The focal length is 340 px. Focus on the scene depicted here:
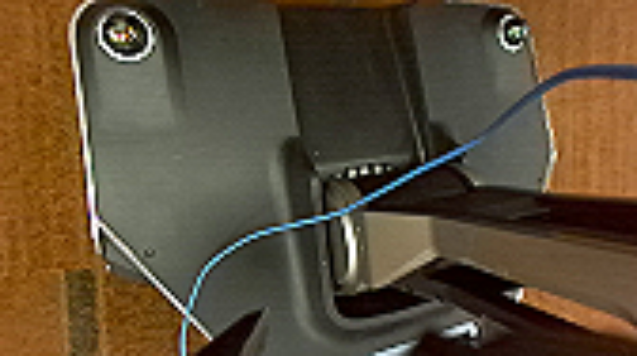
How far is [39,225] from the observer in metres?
0.584

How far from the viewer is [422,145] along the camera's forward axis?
1.577 feet

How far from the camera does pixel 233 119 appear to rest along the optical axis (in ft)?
1.290

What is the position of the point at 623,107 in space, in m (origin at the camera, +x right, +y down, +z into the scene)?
(0.916, -0.212, 1.030)

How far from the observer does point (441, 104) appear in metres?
0.483

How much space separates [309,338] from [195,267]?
144mm

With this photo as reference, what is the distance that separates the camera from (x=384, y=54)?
50.3 cm

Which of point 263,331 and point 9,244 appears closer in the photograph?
point 263,331

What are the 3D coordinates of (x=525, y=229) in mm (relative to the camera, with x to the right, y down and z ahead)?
(114, 28, 190)

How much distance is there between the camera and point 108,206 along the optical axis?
0.350 m

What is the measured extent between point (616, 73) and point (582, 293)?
10.5 centimetres

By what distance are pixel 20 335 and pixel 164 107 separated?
0.522m

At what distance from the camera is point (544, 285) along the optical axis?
0.595ft

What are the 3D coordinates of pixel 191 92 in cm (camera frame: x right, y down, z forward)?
(-14.2, -9.6, 38.5)

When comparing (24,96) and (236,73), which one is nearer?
(236,73)

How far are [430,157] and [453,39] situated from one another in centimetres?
18.1

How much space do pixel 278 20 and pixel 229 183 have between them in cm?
21.0

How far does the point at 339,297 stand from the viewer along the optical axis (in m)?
0.387

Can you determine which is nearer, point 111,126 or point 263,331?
point 263,331

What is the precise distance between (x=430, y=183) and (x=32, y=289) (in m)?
0.668

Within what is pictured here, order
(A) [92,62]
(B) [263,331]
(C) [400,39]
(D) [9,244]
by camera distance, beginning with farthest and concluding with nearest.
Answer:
(D) [9,244], (C) [400,39], (A) [92,62], (B) [263,331]

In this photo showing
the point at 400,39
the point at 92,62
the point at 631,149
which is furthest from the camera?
the point at 631,149

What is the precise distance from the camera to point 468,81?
1.650 feet
